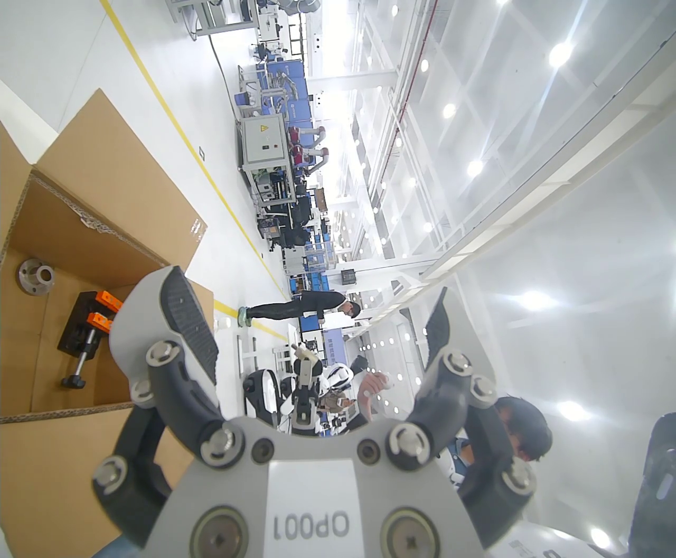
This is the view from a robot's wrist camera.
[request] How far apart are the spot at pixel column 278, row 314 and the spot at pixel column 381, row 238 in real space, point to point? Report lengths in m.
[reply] Roughly 5.31 metres.
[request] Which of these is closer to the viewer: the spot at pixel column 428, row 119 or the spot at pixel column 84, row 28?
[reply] The spot at pixel column 84, row 28.
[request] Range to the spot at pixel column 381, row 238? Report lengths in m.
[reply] Roughly 7.28 metres.
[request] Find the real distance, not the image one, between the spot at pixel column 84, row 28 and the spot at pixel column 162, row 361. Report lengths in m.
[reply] Roughly 1.78 metres.
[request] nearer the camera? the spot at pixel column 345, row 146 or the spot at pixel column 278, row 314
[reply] The spot at pixel column 278, row 314.
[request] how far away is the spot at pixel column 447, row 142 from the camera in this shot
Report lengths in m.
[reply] Roughly 4.81 metres.
